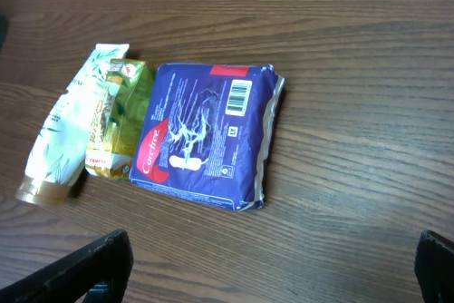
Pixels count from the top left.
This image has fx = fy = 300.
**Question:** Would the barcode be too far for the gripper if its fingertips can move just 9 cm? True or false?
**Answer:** True

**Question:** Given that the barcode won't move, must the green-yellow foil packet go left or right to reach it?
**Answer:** right

